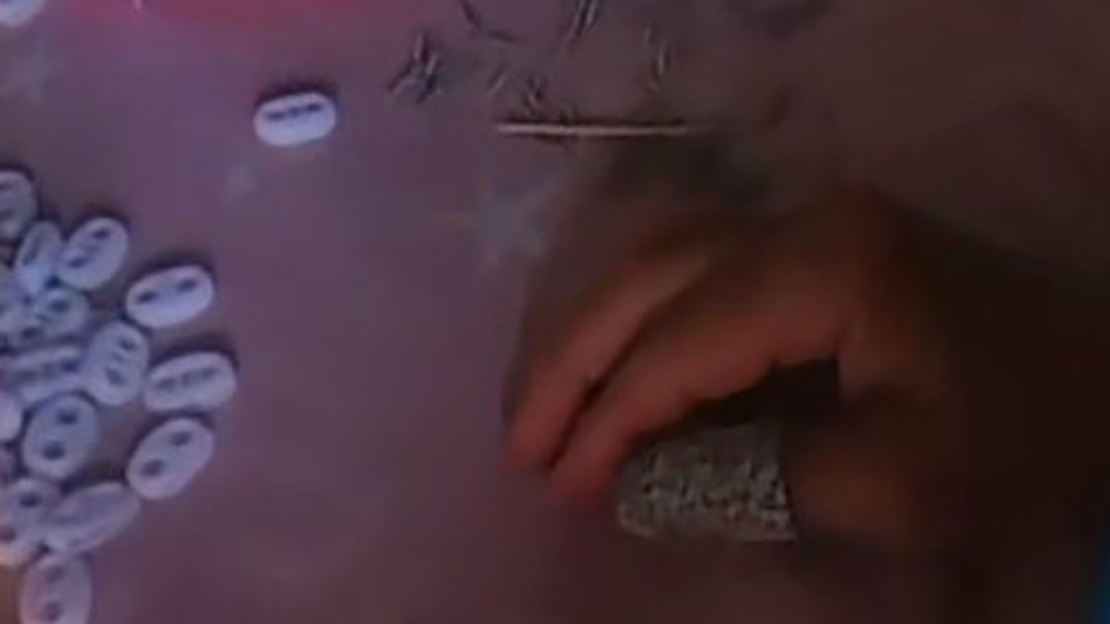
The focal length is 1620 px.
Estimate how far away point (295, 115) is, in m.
0.443
